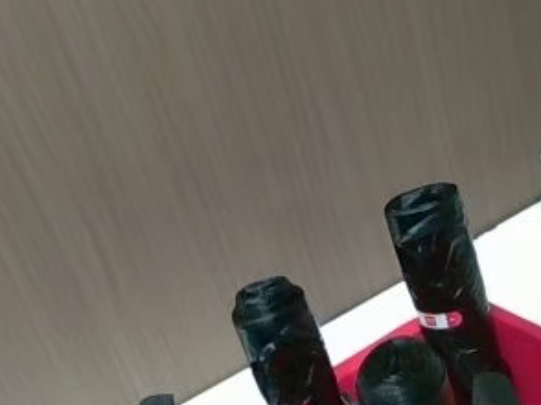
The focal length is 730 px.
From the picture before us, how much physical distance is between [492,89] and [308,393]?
1.305 feet

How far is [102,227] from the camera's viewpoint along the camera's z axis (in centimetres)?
55.4

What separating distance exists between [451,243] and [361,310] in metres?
0.254

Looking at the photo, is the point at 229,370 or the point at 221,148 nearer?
the point at 221,148

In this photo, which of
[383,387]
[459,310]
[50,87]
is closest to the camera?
[383,387]

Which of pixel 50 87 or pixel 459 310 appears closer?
pixel 459 310

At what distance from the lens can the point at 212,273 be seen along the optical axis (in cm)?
60.2

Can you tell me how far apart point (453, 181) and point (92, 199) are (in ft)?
1.108

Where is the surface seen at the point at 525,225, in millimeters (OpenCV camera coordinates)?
(254, 23, 713)

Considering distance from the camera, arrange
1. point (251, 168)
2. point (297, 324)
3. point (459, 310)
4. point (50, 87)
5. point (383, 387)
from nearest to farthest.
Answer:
point (383, 387) → point (297, 324) → point (459, 310) → point (50, 87) → point (251, 168)

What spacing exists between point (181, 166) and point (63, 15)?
5.58 inches

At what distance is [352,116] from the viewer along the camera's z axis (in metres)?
0.622

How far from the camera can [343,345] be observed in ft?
2.071

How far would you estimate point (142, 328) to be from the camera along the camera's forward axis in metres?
0.587

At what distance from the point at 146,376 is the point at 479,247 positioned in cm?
33.4

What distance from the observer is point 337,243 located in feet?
2.123

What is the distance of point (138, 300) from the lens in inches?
22.84

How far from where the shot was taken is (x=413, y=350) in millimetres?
306

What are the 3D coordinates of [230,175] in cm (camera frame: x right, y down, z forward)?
(-3.2, -2.2, 58.8)

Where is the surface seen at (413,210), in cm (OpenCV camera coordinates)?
(8.4, 0.5, 42.7)

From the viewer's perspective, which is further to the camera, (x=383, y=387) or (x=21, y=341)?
(x=21, y=341)

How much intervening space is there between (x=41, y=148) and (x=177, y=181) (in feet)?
0.346

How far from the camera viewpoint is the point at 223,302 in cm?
61.3
